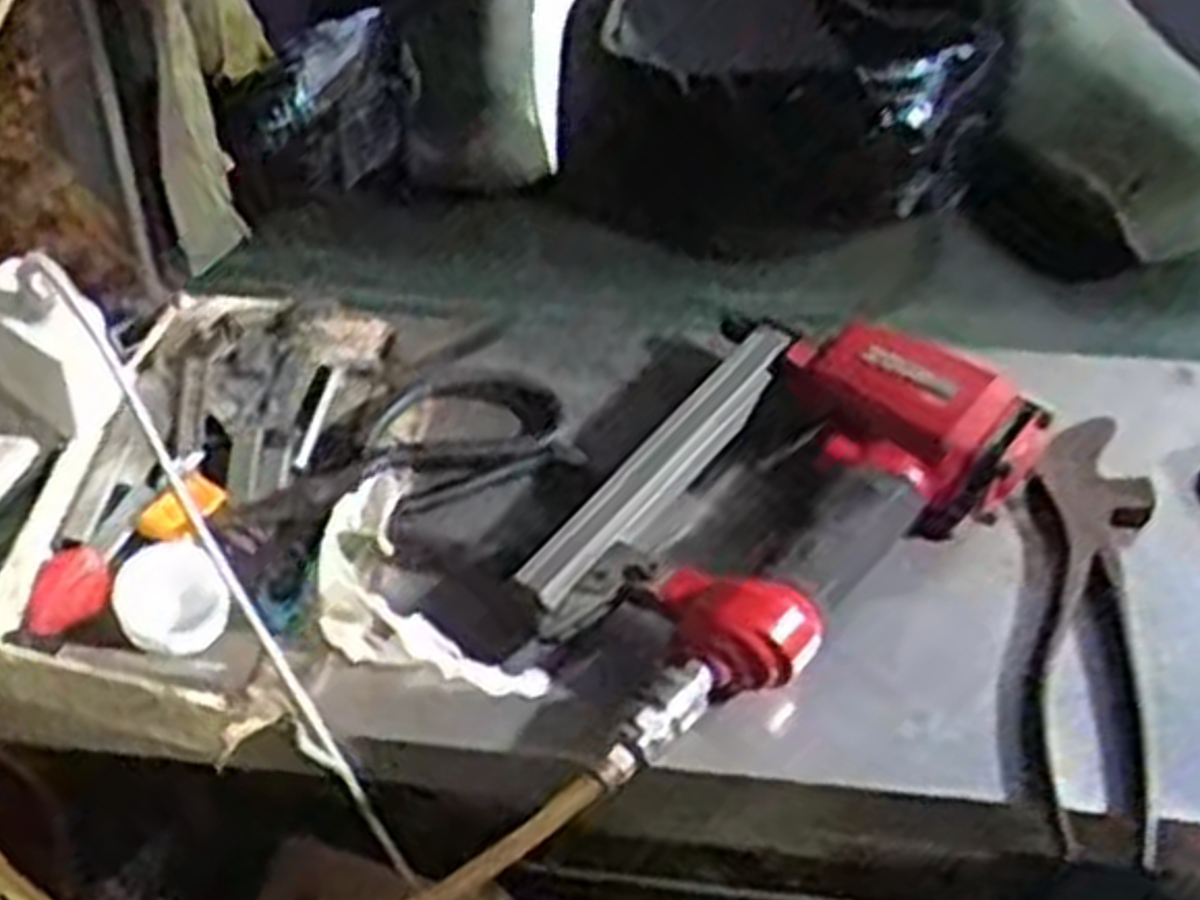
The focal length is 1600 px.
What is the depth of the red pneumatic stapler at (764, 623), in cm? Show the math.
Edges: (592, 772), (1031, 400)
Real size across the view ≈ 23.9 cm
Size in the image = √((1031 - 592)² + (772 - 400)²) = 575 px
Distance = focal length · real size / size in the image = 1600 · 23.9 / 575 = 66.5 cm
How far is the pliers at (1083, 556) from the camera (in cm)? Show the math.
Edges: (1075, 423), (1080, 855)
Real size across the view ≈ 17.5 cm
Size in the image = √((1080 - 1075)² + (855 - 423)²) = 432 px
Distance = focal length · real size / size in the image = 1600 · 17.5 / 432 = 64.8 cm
